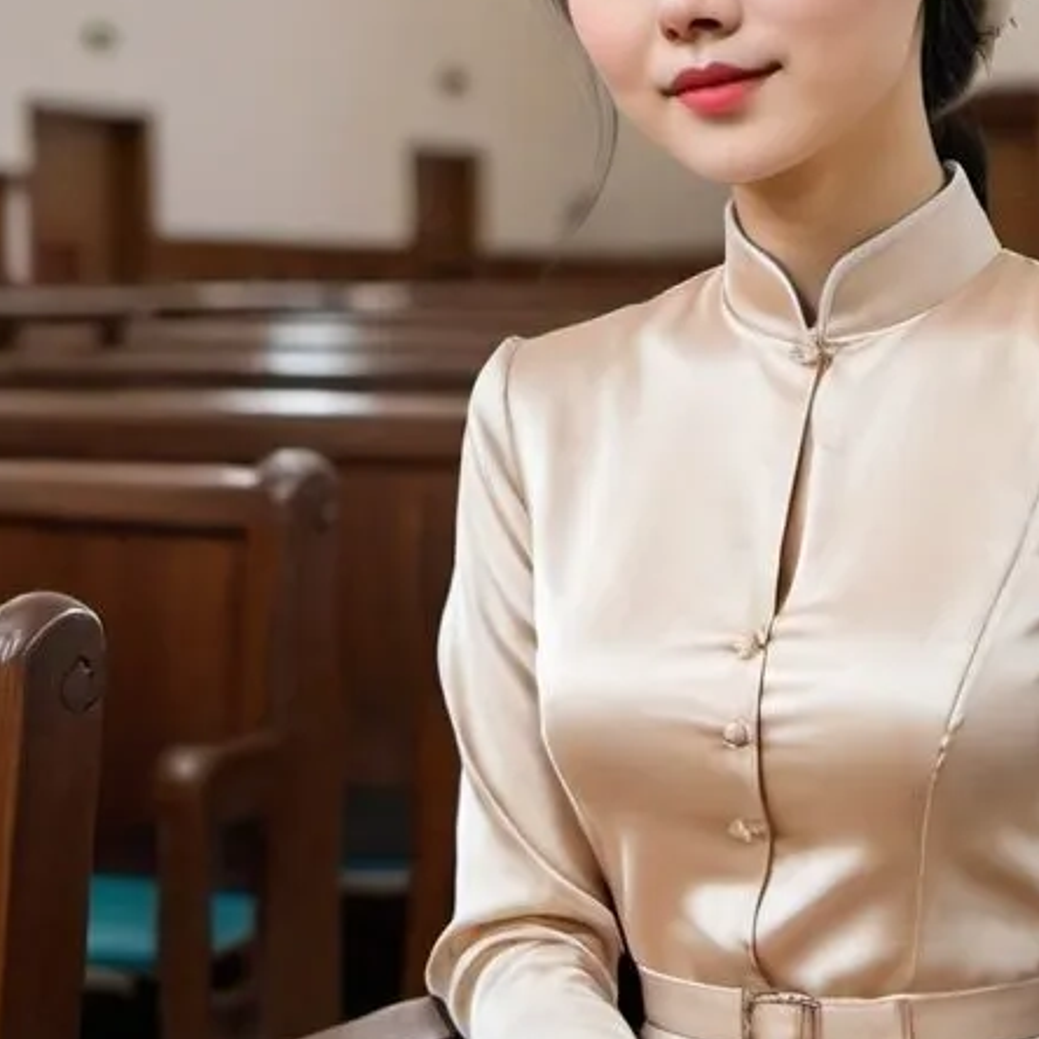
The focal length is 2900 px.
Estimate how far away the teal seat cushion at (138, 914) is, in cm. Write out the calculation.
Endpoints: (88, 923), (253, 933)
True size ≈ 15.7 cm
Size in the image = √((253 - 88)² + (933 - 923)²) = 165 px
Depth = focal length × true size / size in the image = 2900 × 15.7 / 165 = 275.9 cm
